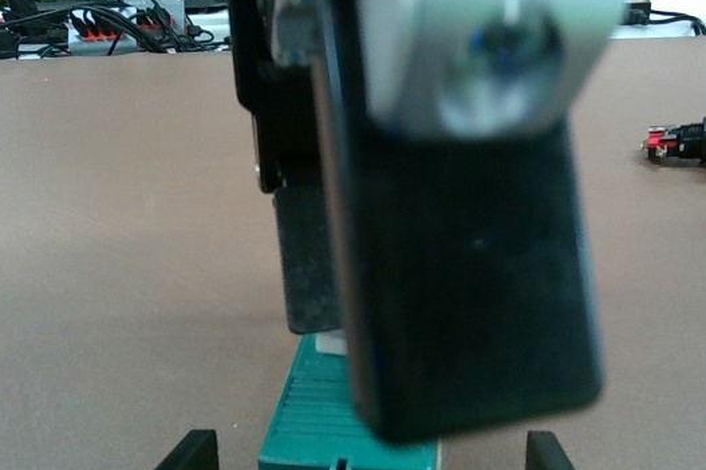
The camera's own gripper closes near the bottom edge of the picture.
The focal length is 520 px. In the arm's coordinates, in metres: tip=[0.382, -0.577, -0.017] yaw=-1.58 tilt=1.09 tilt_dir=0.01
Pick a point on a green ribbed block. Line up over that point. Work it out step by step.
Green ribbed block: pixel (332, 407)
Where the gripper would land: (370, 461)
Error right in the image ≈ -0.007 m
Error up in the image ≈ -0.010 m (measured in the arm's xy plane; from this camera angle, the point appears above the landing spot)
Image right, in the arm's axes = (cos(yaw), sin(yaw)) = (cos(-1.58), sin(-1.58)) = (-0.009, -1.000)
Image up, in the arm's axes = (-sin(yaw), cos(yaw)) = (1.000, -0.009)
Move = error right × image right + error up × image up = -0.007 × (-0.009, -1.000) + (-0.010) × (1.000, -0.009) = (-0.010, 0.007) m
Goal = tip + move = (0.382, -0.577) + (-0.010, 0.007) = (0.372, -0.570) m
Length of the move = √((-0.010)² + 0.007²) = 0.012 m
Lined up before moving (within 0.02 m)? 0.012 < 0.02, so yes
